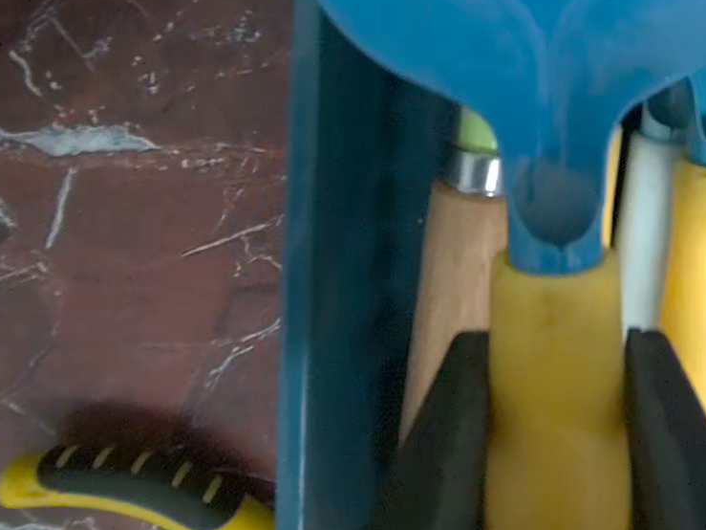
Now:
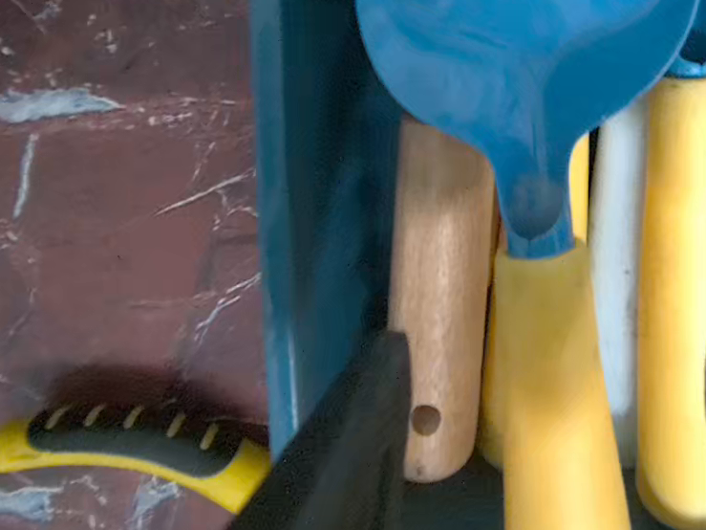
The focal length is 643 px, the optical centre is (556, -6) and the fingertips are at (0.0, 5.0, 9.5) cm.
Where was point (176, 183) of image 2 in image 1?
[202, 226]
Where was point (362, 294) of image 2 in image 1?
[374, 362]
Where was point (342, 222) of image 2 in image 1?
[357, 284]
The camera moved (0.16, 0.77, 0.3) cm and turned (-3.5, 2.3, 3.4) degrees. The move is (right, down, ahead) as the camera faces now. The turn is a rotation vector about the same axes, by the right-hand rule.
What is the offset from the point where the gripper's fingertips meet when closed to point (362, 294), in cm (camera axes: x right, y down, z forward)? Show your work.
Match in image 1: (374, 362)
Lens distortion: small, but non-square pixels can throw off triangulation
Depth ~ 15.4 cm
Right of the camera ~ -4.7 cm
Down from the camera ~ 6.7 cm
Offset = (right, down, depth) - fingertips = (-4.7, 6.7, 15.4) - (0.0, 5.0, 9.5) = (-4.7, 1.7, 5.9) cm
Between the fingers? no
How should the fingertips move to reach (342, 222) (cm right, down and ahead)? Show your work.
Match in image 1: (357, 284)
Lens distortion: small, but non-square pixels can throw off triangulation
Depth ~ 14.7 cm
Right of the camera ~ -4.9 cm
Down from the camera ~ 4.9 cm
Offset = (right, down, depth) - fingertips = (-4.9, 4.9, 14.7) - (0.0, 5.0, 9.5) = (-4.9, -0.1, 5.2) cm
Between the fingers? no
